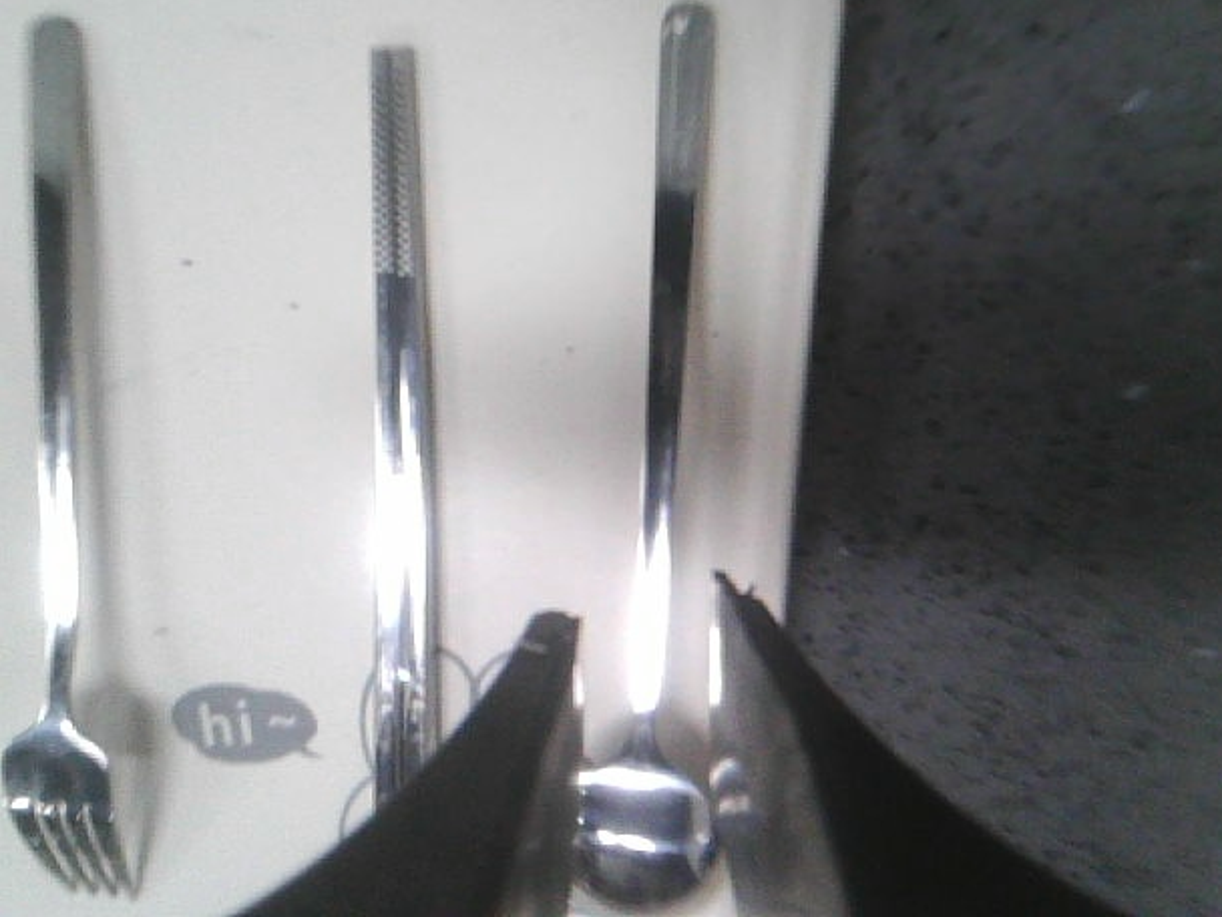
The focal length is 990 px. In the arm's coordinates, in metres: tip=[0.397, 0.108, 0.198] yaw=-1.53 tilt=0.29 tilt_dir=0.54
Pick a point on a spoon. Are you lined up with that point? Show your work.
Spoon: pixel (646, 837)
Where the gripper would land: (714, 526)
Offset right in the image ≈ -0.016 m
Offset up in the image ≈ -0.067 m
Image right, in the arm's axes = (cos(yaw), sin(yaw)) = (cos(-1.53), sin(-1.53)) = (0.041, -0.999)
Image up, in the arm's axes = (-sin(yaw), cos(yaw)) = (0.999, 0.041)
Move = offset right * image right + offset up * image up = -0.016 * (0.041, -0.999) + (-0.067) * (0.999, 0.041) = (-0.068, 0.013) m
Goal = tip + move = (0.397, 0.108) + (-0.068, 0.013) = (0.329, 0.121) m
Length of the move = sqrt((-0.068)^2 + 0.013^2) = 0.069 m
Lined up (within 0.02 m)? 0.069 >= 0.02, so no
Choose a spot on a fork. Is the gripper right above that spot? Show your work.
Fork: pixel (51, 767)
Where the gripper would land: (714, 526)
Offset right in the image ≈ -0.135 m
Offset up in the image ≈ -0.047 m
Image right, in the arm's axes = (cos(yaw), sin(yaw)) = (cos(-1.53), sin(-1.53)) = (0.041, -0.999)
Image up, in the arm's axes = (-sin(yaw), cos(yaw)) = (0.999, 0.041)
Move = offset right * image right + offset up * image up = -0.135 * (0.041, -0.999) + (-0.047) * (0.999, 0.041) = (-0.052, 0.133) m
Goal = tip + move = (0.397, 0.108) + (-0.052, 0.133) = (0.345, 0.241) m
Length of the move = sqrt((-0.052)^2 + 0.133^2) = 0.143 m
Lined up (within 0.02 m)? 0.143 >= 0.02, so no
